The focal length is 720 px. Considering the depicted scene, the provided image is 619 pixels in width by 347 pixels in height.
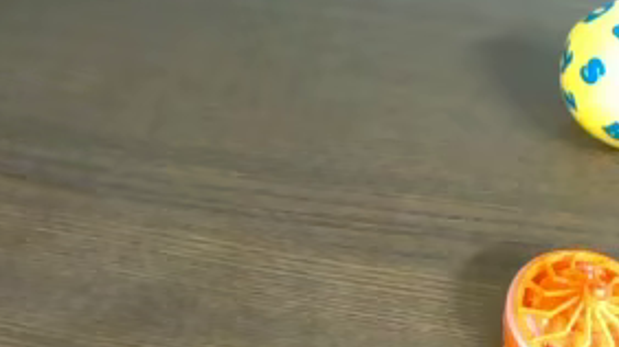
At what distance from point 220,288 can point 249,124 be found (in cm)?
8.8

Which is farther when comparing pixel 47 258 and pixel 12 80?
pixel 12 80

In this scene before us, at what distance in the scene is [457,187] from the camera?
11.73 inches

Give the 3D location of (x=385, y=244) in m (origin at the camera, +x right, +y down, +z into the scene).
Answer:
(0.030, 0.028, 0.279)

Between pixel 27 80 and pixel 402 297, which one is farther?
pixel 27 80

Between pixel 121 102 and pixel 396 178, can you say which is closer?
pixel 396 178

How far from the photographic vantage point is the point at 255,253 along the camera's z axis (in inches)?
10.92

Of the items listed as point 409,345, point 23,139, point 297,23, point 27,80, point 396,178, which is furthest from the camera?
point 297,23

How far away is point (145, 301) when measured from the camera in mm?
264

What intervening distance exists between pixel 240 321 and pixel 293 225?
0.155 ft

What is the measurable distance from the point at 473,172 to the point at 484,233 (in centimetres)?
3.4

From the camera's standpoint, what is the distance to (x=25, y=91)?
1.129 feet

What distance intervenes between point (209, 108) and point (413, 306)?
13.7cm

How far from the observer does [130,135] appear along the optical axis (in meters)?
0.324

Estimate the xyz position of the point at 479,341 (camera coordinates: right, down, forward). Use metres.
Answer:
(0.061, 0.060, 0.249)

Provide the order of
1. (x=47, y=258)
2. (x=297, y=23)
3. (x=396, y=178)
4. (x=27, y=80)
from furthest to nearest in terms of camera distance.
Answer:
(x=297, y=23) → (x=27, y=80) → (x=396, y=178) → (x=47, y=258)

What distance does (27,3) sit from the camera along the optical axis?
15.47 inches

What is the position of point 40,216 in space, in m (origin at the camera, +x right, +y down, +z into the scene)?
(-0.105, 0.017, 0.293)

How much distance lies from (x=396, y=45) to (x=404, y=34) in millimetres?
10

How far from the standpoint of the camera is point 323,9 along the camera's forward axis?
15.23 inches

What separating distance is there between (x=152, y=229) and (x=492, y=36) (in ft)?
0.660

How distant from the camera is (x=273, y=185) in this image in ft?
0.989

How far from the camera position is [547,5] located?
15.32 inches
